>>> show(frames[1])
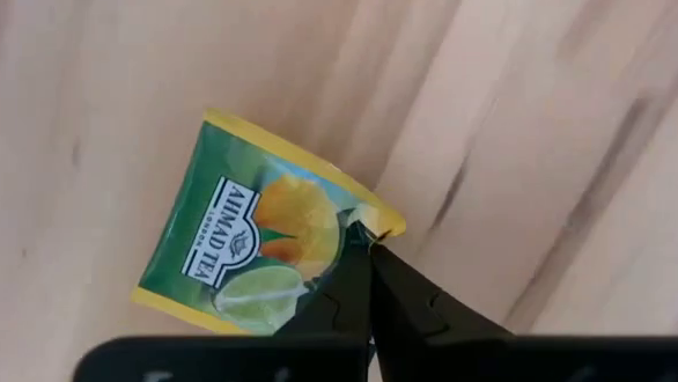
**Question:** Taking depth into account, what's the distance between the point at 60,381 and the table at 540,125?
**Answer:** My estimate is 173 mm.

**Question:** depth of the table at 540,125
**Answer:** It's about 107 mm away.

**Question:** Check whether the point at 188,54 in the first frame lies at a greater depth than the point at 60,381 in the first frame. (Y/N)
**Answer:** N

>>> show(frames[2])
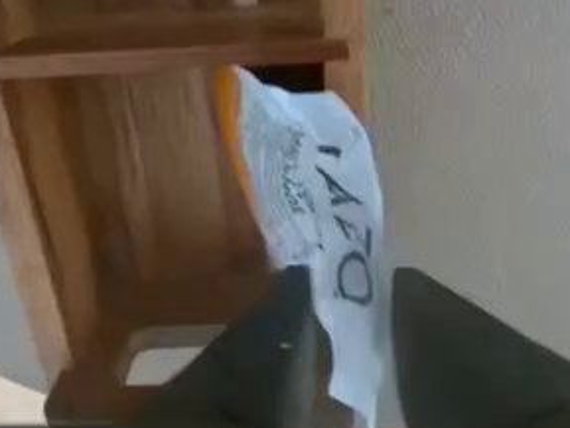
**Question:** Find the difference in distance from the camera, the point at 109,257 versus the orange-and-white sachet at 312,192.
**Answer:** The point at 109,257 is farther by 61 mm.

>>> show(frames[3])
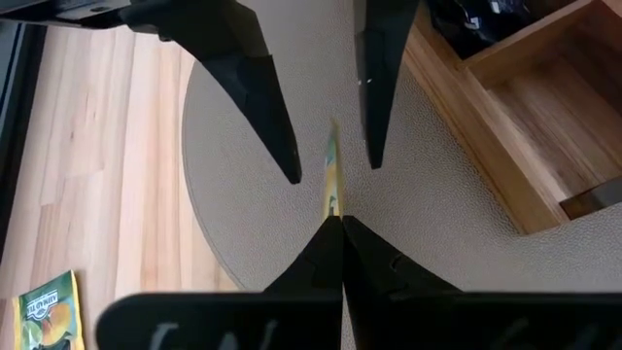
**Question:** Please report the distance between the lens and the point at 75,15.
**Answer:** It's about 114 mm away.

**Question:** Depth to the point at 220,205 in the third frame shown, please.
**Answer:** 225 mm or so.

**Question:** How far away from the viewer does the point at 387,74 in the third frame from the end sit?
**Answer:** I'd say 104 mm.

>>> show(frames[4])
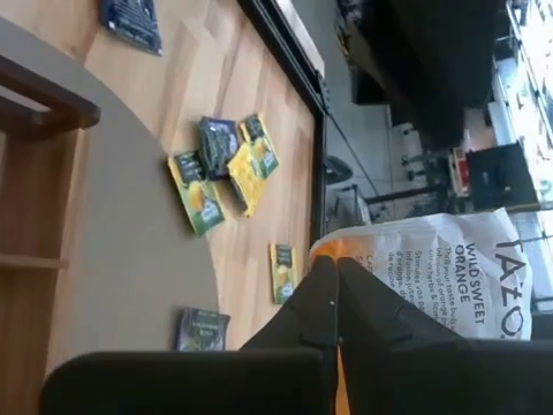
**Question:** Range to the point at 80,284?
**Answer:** It's about 246 mm away.

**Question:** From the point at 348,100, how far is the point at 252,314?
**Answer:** Best guess: 3936 mm.

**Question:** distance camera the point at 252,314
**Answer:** 411 mm, roughly.

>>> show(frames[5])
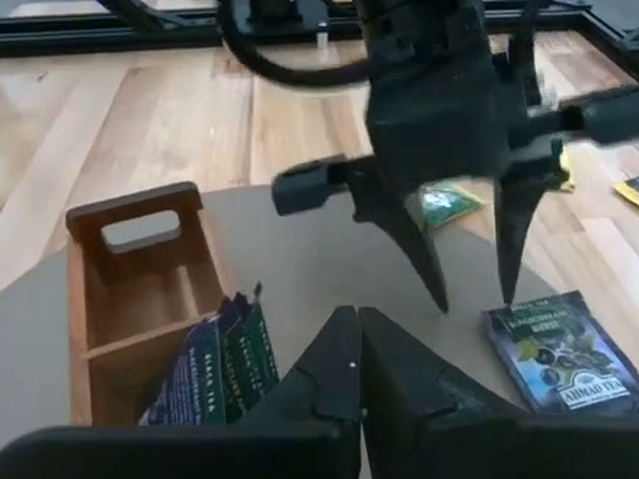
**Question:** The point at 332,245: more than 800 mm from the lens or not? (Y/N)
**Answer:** N

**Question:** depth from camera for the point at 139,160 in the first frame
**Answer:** The point at 139,160 in the first frame sits about 108 mm away.

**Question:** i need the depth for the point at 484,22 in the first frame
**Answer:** 101 mm, roughly.

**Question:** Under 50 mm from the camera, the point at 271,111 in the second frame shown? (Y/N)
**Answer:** N

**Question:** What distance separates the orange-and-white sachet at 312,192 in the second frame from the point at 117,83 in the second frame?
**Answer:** Roughly 80 mm in a straight line.

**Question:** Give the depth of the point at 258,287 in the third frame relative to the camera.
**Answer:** It's 200 mm away.

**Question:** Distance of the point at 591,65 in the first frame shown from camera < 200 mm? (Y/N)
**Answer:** Y

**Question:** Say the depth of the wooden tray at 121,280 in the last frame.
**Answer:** It's 274 mm away.

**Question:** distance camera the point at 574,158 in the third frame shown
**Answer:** Looks like 161 mm.

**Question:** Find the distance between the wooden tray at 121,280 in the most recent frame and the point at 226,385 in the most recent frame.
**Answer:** Roughly 132 mm in a straight line.

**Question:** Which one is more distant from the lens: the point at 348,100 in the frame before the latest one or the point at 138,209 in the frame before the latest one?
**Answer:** The point at 348,100 in the frame before the latest one.

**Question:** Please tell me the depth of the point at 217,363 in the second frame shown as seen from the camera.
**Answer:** Approximately 70 mm.

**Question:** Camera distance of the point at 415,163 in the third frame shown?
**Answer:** I'd say 192 mm.

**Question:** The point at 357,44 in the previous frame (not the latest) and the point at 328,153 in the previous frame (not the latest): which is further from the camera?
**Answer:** The more distant is the point at 328,153 in the previous frame (not the latest).

